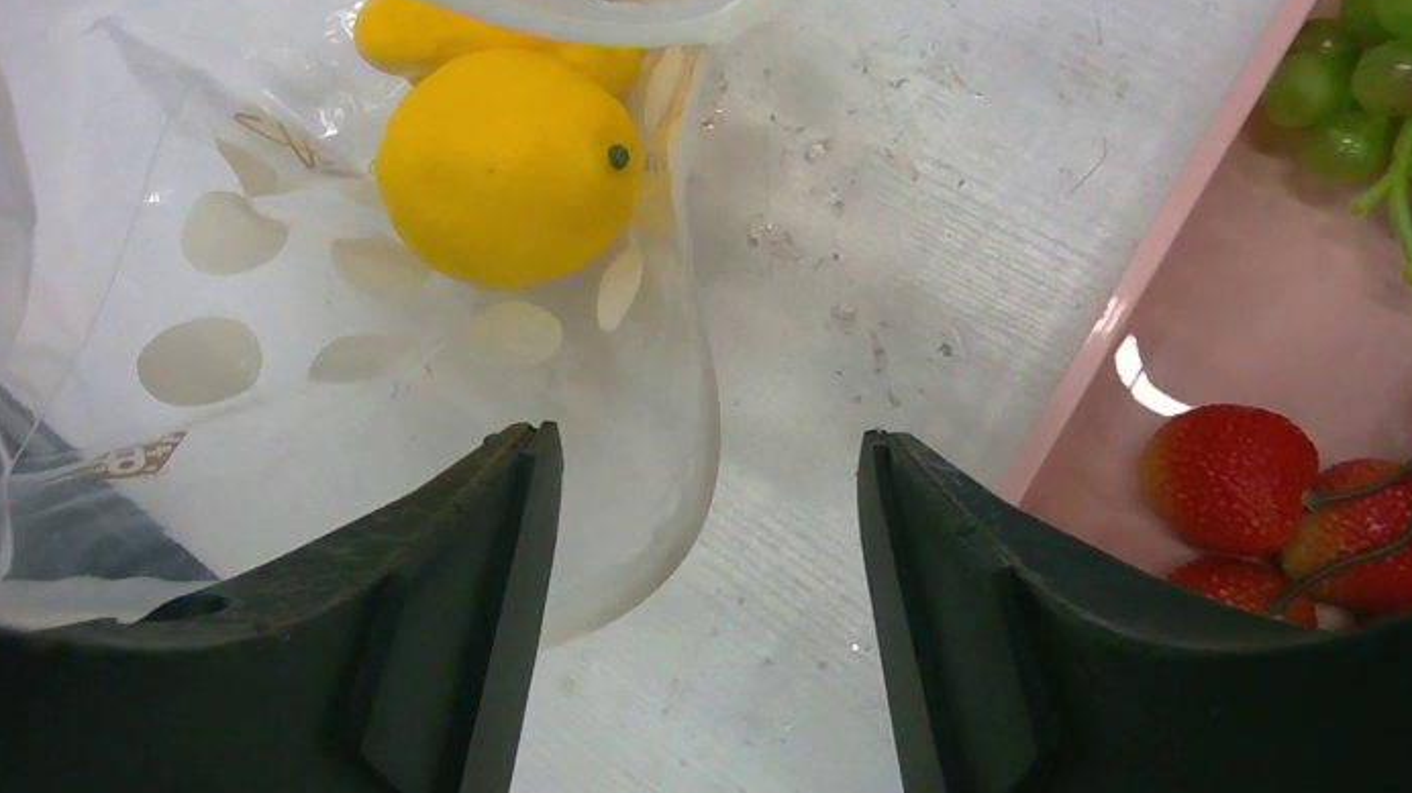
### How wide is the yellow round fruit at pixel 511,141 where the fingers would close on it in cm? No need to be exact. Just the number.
7

